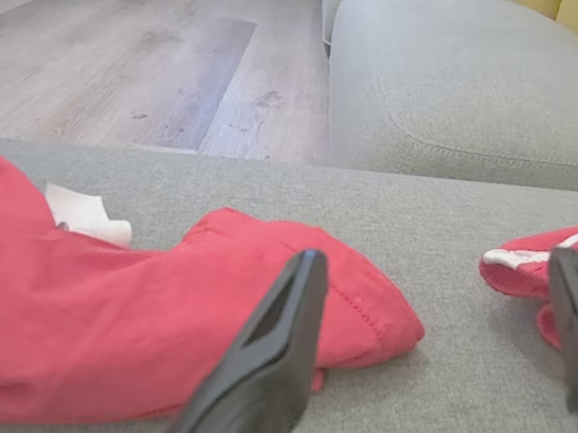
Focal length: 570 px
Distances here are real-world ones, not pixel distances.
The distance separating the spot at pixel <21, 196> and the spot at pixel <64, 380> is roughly 9.7 cm.
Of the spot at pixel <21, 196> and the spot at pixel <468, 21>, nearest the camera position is the spot at pixel <21, 196>.
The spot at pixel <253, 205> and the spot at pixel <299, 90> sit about 136.7 cm from each other.
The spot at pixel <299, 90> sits 163.5 cm from the camera.
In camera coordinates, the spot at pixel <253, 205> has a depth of 31.4 cm.
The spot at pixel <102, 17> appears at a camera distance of 203.1 cm.
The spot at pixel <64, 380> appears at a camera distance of 18.1 cm.
